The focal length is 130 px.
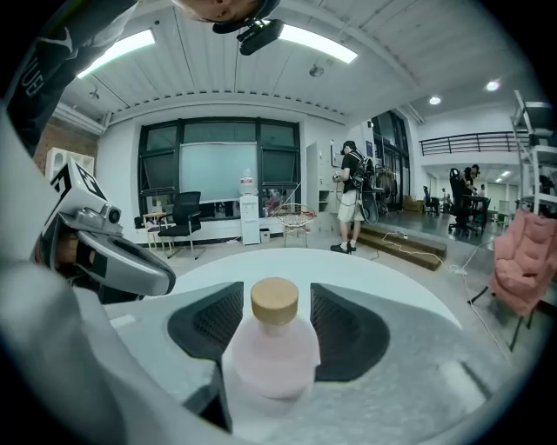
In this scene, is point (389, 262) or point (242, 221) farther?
point (242, 221)

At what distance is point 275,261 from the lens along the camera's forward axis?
357mm

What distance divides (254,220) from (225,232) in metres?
0.696

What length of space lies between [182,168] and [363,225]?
3871mm

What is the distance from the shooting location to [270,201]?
2.857 m

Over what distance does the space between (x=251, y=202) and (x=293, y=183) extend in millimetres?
1231

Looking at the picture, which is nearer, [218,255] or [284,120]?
[218,255]

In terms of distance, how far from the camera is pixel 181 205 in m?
1.891

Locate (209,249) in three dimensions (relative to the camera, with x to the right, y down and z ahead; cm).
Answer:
(-114.9, 52.6, 210.2)

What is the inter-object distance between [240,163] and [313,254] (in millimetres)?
2721

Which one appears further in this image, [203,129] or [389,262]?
[203,129]

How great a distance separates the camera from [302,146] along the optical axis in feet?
8.562

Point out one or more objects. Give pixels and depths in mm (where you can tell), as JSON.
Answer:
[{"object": "container", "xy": [274, 352]}, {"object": "pink chair", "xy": [522, 261]}, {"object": "person", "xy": [352, 195], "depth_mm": 1611}]

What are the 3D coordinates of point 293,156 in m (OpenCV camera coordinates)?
(0.409, -1.466, 2.850)

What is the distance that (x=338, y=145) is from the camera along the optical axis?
7.344 ft

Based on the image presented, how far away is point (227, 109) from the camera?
6.903ft

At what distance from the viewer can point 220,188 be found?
258.2 centimetres

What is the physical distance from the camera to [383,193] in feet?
10.031
